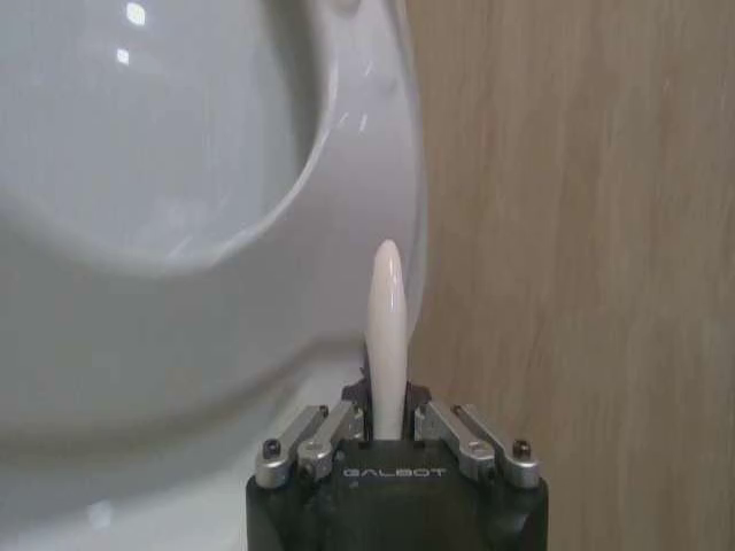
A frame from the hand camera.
How far does the camera sit from point (490, 80)? No need to be exact. Reply in plain English.

Depth: 53 centimeters.

How far from point (490, 80) is point (314, 284)? No need to be exact. Reply in plain English.

roughly 42 centimeters

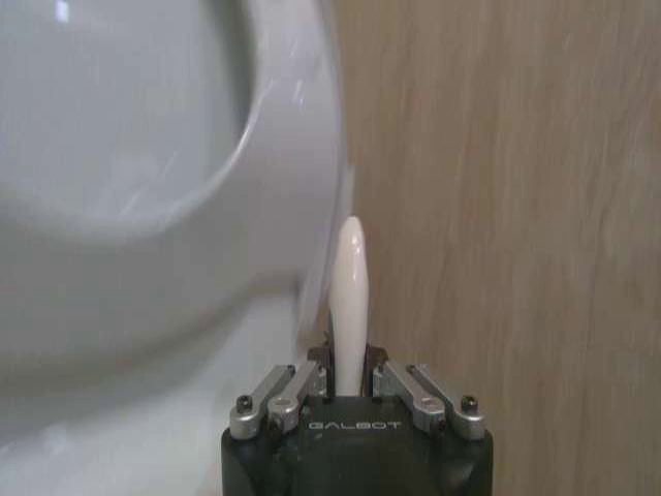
How far does the camera sit from point (304, 301)? No need to be exact. Reply in plain English.

Depth: 31 centimeters.

How far from point (646, 443) is point (209, 240)? No need to be exact. Reply in plain English.

roughly 44 centimeters

